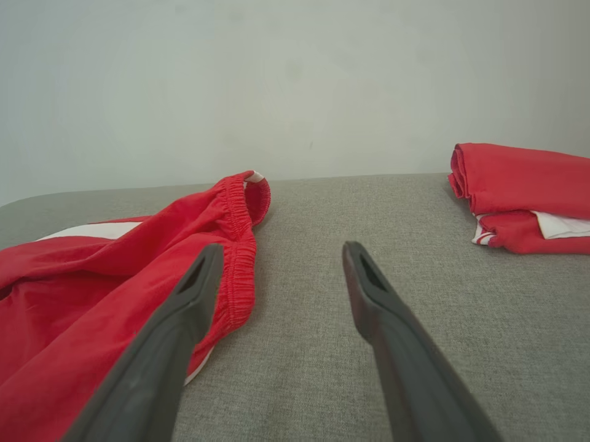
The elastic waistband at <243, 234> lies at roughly 9.1 inches from the camera.
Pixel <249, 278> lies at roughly 7.6 inches from the camera.
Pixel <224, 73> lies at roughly 20.5 inches from the camera.
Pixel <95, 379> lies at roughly 6.2 inches from the camera.
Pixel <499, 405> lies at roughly 5.5 inches from the camera.
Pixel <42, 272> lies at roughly 8.4 inches from the camera.
